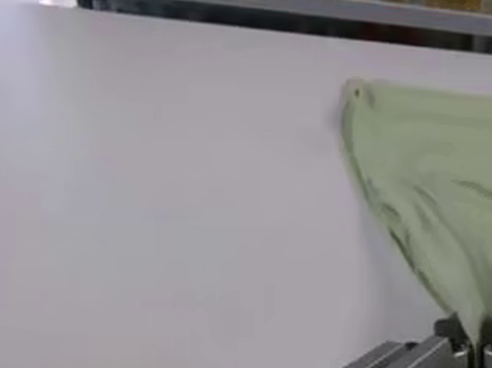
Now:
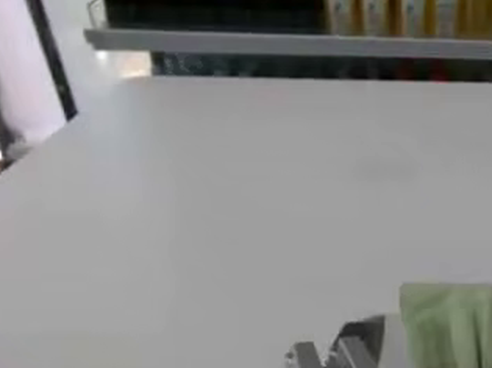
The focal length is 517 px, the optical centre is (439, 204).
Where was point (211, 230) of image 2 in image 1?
[72, 214]
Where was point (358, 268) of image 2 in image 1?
[277, 283]
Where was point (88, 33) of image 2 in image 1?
out of view
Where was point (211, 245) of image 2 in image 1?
[66, 238]
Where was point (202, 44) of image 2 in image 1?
out of view
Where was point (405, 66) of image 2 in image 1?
[369, 32]
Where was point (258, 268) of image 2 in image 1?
[130, 277]
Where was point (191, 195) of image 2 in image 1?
[55, 163]
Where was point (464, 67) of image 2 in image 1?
[434, 40]
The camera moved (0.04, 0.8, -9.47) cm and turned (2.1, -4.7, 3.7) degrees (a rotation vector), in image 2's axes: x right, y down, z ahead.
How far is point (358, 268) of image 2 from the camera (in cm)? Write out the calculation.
Same point in image 1: (277, 283)
Lens distortion: small
Without the rotation = (277, 283) rotated by (-2.1, 4.7, -3.7) degrees = (327, 309)
Disparity in y = 309 - 268 = 41 px
Pixels from centre = 309 - 204 = 105 px
Depth = (focal length * move down - pixels from centre * move ahead) / disparity = (517 * 0.8 - 105 * (-9.47)) / 41 = (413.6 - (-994.35)) / 41 = 1407.95 / 41 = 34.3 cm
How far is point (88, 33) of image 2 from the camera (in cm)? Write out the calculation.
Same point in image 1: out of view, so can't triangulate
Depth ~ 98.7 cm
